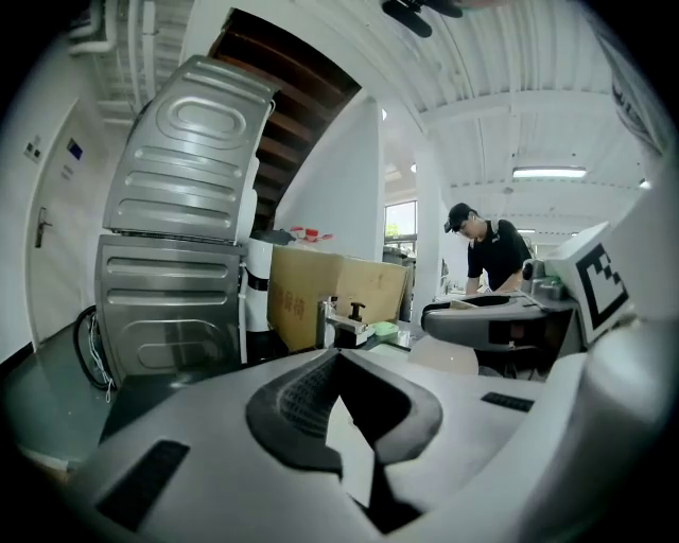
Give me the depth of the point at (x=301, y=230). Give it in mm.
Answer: 785 millimetres
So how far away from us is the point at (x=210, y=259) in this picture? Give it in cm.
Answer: 45.0 centimetres
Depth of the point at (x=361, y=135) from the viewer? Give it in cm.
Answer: 114.0 centimetres
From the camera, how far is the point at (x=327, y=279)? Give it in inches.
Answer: 20.7 inches
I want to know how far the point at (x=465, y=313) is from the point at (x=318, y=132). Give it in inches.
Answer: 76.3 inches
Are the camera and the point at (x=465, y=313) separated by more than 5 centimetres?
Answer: yes
